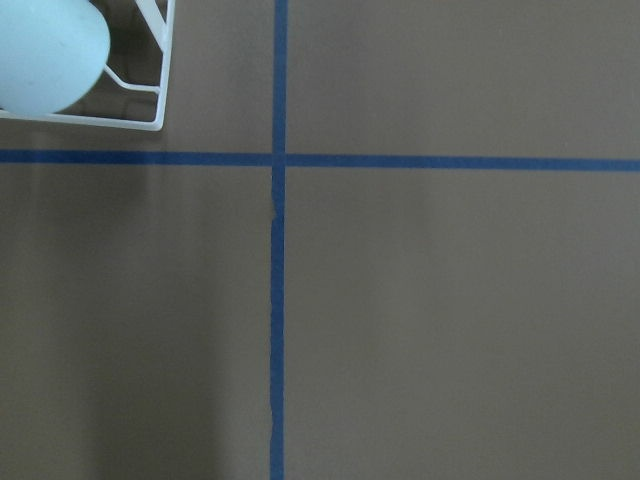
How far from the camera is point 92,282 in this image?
32.6 cm

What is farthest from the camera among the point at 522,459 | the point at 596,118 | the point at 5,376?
the point at 596,118

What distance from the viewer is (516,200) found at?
1.165 feet

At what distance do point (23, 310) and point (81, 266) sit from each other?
0.049 meters

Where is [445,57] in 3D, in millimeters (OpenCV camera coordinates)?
(96, -141, 359)

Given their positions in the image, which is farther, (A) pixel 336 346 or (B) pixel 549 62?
(B) pixel 549 62

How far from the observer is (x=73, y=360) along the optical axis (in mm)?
321

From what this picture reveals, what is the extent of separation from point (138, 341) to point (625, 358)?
36.4 cm

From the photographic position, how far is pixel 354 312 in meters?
0.339

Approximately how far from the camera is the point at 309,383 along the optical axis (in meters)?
0.333

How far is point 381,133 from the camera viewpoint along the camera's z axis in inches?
13.79

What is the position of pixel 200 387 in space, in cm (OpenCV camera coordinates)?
(-8.5, 10.5, 32.7)

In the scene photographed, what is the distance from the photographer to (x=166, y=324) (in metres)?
0.328

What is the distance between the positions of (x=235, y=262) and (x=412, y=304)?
134 mm

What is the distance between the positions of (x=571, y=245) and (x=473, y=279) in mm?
83

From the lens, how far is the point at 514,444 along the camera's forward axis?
34.2 centimetres

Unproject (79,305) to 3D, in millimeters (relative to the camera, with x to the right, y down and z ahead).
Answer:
(-170, 47, 324)

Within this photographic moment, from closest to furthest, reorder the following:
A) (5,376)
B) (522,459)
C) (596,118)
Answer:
(5,376), (522,459), (596,118)

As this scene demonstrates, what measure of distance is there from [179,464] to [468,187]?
290mm

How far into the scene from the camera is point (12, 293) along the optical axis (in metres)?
0.321

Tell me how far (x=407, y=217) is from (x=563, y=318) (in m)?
0.142
